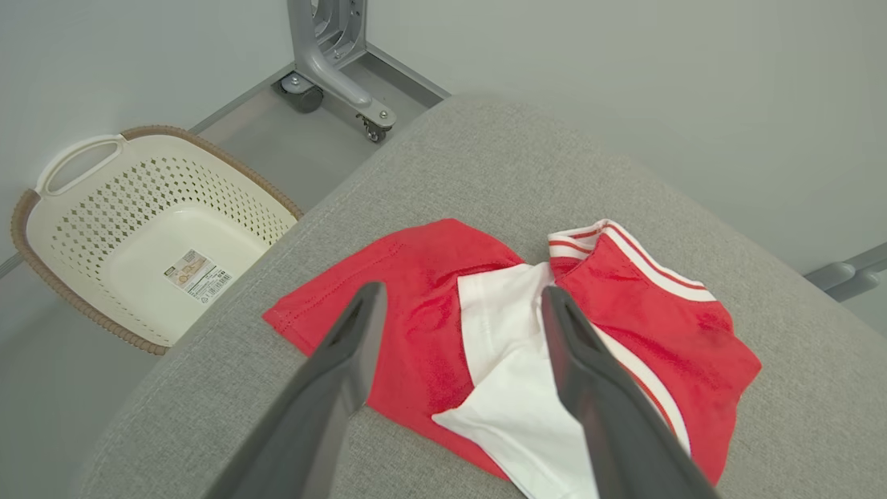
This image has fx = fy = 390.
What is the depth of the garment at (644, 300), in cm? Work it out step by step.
True span ≈ 14.1 cm
Edges: (588, 228), (735, 417)
Apparent span = sqrt((735 - 588)^2 + (417 - 228)^2) = 239 px
Distance from the camera = focal length * true span / apparent span = 390 * 14.1 / 239 = 23.0 cm
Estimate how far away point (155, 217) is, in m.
0.539
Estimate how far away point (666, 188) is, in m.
0.364
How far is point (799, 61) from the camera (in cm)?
45.0
